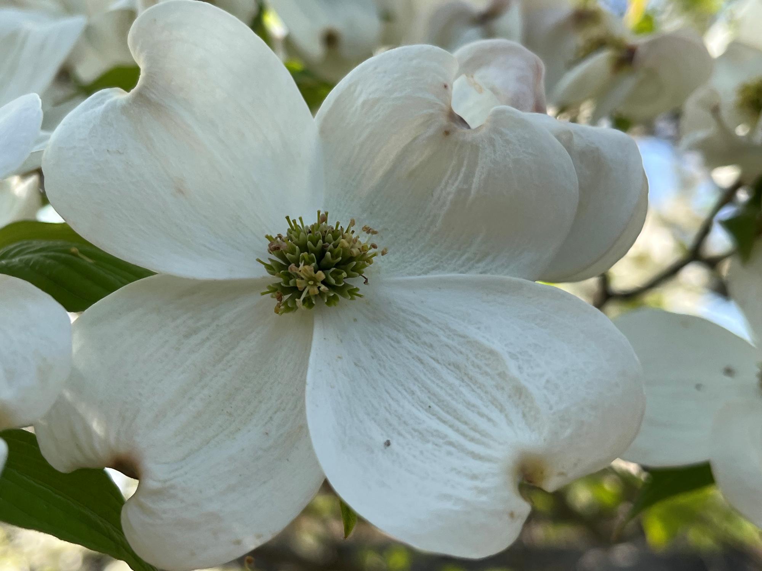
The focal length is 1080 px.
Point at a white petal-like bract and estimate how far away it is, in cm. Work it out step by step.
Position in the image: (466, 403)
Edge pixels: (311, 428), (640, 376)
Size in the image = sqrt((640 - 311)^2 + (428 - 376)^2) = 333 px
Physical size ≈ 4.0 cm
Distance from the camera = focal length * physical size / size in the image = 1080 * 4.0 / 333 = 13.0 cm
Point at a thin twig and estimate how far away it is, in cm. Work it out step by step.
Position in the image: (677, 264)
Edge pixels: (598, 308), (741, 185)
Size in the image = sqrt((741 - 598)^2 + (308 - 185)^2) = 189 px
Physical size ≈ 4.1 cm
Distance from the camera = focal length * physical size / size in the image = 1080 * 4.1 / 189 = 23.4 cm
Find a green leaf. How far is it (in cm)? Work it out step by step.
Position in the image: (667, 487)
Edge pixels: (614, 531), (708, 465)
Size in the image = sqrt((708 - 614)^2 + (531 - 465)^2) = 115 px
Physical size ≈ 1.8 cm
Distance from the camera = focal length * physical size / size in the image = 1080 * 1.8 / 115 = 16.9 cm
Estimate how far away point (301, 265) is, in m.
0.138
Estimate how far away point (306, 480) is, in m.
0.128
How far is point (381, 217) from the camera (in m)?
0.143
